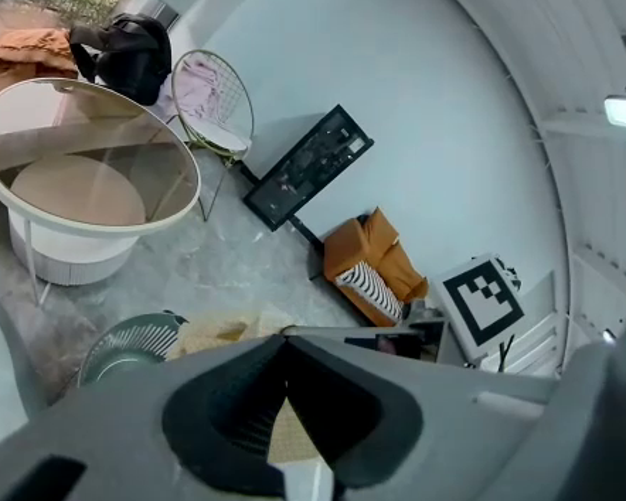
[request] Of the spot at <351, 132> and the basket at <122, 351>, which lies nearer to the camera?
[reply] The basket at <122, 351>.
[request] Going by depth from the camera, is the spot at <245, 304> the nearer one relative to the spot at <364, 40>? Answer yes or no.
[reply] Yes.
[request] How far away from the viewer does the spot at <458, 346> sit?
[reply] 12.7 cm.
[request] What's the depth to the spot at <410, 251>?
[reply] 231.0 cm.
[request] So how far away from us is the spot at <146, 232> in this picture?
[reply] 34.8 cm.
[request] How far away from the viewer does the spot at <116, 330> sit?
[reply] 34.7 cm.
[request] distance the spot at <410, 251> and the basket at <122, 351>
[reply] 247.4 cm.
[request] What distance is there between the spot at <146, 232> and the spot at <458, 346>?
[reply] 48.8 cm.
